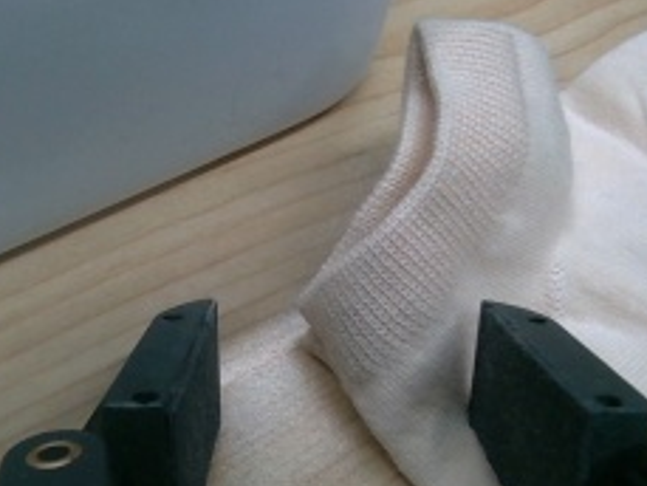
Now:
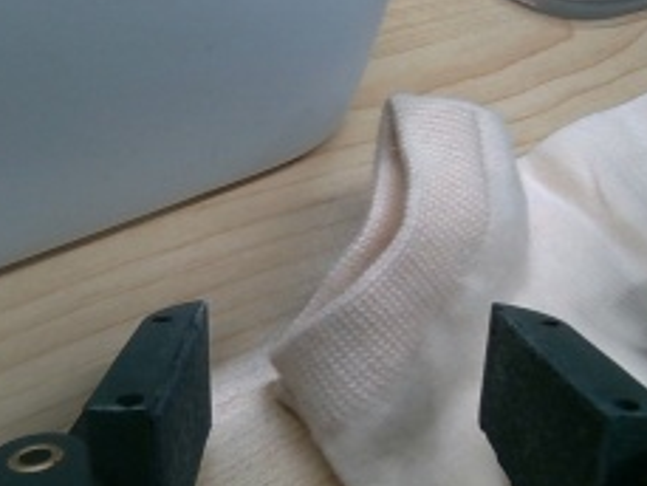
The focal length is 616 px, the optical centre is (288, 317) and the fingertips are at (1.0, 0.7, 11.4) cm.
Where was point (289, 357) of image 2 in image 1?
[317, 304]
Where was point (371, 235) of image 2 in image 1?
[400, 172]
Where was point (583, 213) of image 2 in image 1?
[631, 144]
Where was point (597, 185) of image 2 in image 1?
[646, 111]
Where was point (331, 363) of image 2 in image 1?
[360, 309]
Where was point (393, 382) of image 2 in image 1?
[425, 328]
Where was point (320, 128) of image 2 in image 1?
[347, 76]
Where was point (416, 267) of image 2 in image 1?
[449, 203]
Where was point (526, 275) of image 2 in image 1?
[570, 213]
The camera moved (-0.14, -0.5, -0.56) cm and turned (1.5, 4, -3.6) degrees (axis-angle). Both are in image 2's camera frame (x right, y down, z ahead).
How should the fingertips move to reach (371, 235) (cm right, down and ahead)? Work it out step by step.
Match in image 1: (400, 172)
Lens distortion: small
With the camera's turn undone = (400, 172) rotated by (-1.5, -4, 3.6) degrees = (364, 196)
Shift in y = 196 - 235 = -39 px
Pixels from centre = 196 - 317 = -121 px
Depth = (focal length × move down - pixels from centre × move ahead) / shift = (616 × (-0.5) - (-121) × (-0.56)) / (-39) = (-308 - 67.76) / (-39) = -375.76 / (-39) = 9.6 cm
Right of the camera = (x - centre x) × depth / focal length = (371 - 288) × 9.6 / 616 = 1.3 cm
Down from the camera = (y - centre y) × depth / focal length = (235 - 317) × 9.6 / 616 = -1.3 cm
Offset = (right, down, depth) - fingertips = (1.3, -1.3, 9.6) - (1.0, 0.7, 11.4) = (0.3, -2.0, -1.8) cm
Between the fingers? no
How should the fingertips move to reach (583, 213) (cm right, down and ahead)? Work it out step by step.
Match in image 1: (631, 144)
Lens distortion: small
With the camera's turn undone = (631, 144) rotated by (-1.5, -4, 3.6) degrees = (584, 187)
Shift in y = 187 - 213 = -26 px
Pixels from centre = 187 - 317 = -130 px
Depth = (focal length × move down - pixels from centre × move ahead) / shift = (616 × (-0.5) - (-130) × (-0.56)) / (-26) = (-308 - 72.8) / (-26) = -380.8 / (-26) = 14.6 cm
Right of the camera = (x - centre x) × depth / focal length = (583 - 288) × 14.6 / 616 = 7.0 cm
Down from the camera = (y - centre y) × depth / focal length = (213 - 317) × 14.6 / 616 = -2.5 cm
Offset = (right, down, depth) - fingertips = (7.0, -2.5, 14.6) - (1.0, 0.7, 11.4) = (6.0, -3.2, 3.2) cm
Between the fingers? no
